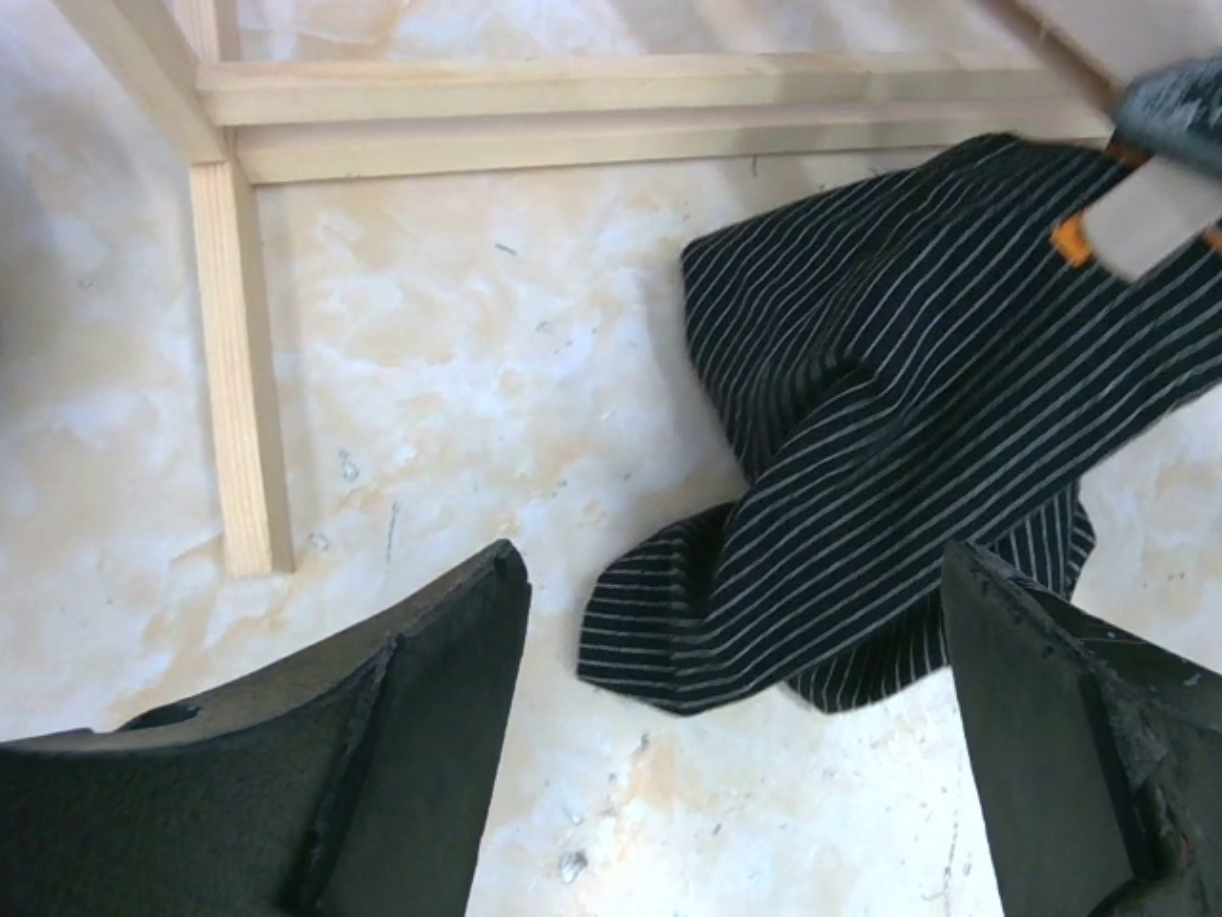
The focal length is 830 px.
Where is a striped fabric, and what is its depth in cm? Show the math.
Location: (930, 363)
Endpoints: (647, 699), (1099, 154)
Size in the image = √((1099 − 647)² + (699 − 154)²) = 708 px
True size ≈ 19.6 cm
Distance from the camera = focal length × true size / size in the image = 830 × 19.6 / 708 = 23.0 cm
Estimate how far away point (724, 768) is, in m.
0.275
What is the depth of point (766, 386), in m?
0.246
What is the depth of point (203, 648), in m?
0.246
